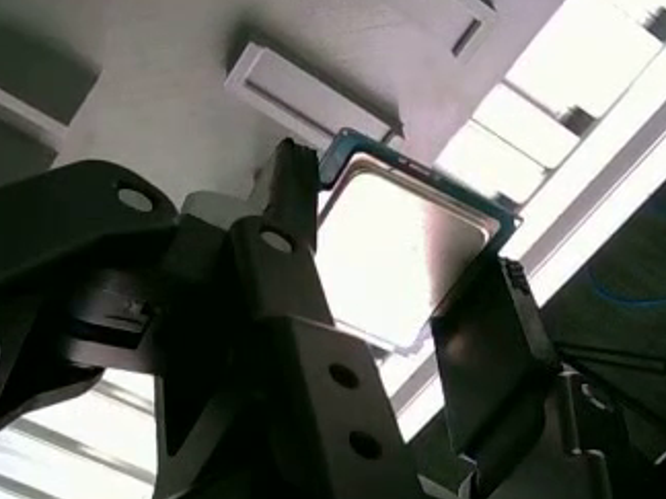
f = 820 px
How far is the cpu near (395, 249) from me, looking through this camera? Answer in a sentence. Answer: The distance between the lens and the cpu near (395, 249) is 14.9 cm.
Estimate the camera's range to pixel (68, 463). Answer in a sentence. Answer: The camera sees pixel (68, 463) at a depth of 36.8 cm.
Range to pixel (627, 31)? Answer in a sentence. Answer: Pixel (627, 31) appears at a camera distance of 26.7 cm.
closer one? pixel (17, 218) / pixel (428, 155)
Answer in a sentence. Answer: When pixel (17, 218) and pixel (428, 155) are compared by distance to the camera, the closer is pixel (17, 218).
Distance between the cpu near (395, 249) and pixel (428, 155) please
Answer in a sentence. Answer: Measured in 3D, the distance from the cpu near (395, 249) to pixel (428, 155) is 13.8 cm.
